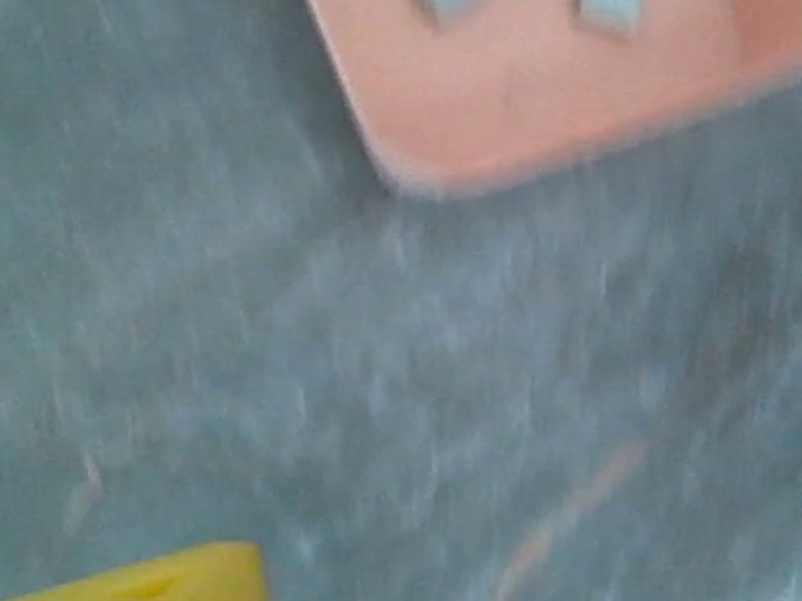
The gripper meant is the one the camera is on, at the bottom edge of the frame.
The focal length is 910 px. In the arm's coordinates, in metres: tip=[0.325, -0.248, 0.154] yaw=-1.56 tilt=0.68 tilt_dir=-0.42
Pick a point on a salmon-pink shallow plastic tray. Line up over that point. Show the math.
Salmon-pink shallow plastic tray: pixel (500, 95)
Spot straight below the gripper: (369, 473)
Offset right in the image ≈ 0.034 m
Offset up in the image ≈ 0.099 m
Image right, in the arm's axes = (cos(yaw), sin(yaw)) = (cos(-1.56), sin(-1.56)) = (0.011, -1.000)
Image up, in the arm's axes = (-sin(yaw), cos(yaw)) = (1.000, 0.011)
Move = offset right × image right + offset up × image up = 0.034 × (0.011, -1.000) + 0.099 × (1.000, 0.011) = (0.099, -0.033) m
New position = tip + move = (0.325, -0.248) + (0.099, -0.033) = (0.424, -0.281) m
Distance to move = √(0.099² + (-0.033)²) = 0.104 m
Lined up to begin with (within 0.02 m)? 0.104 ≥ 0.02, so no
